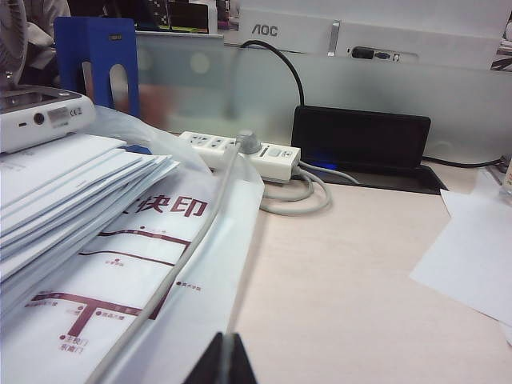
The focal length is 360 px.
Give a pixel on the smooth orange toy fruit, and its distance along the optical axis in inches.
I don't see a smooth orange toy fruit.

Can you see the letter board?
no

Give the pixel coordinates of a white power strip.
<276, 166>

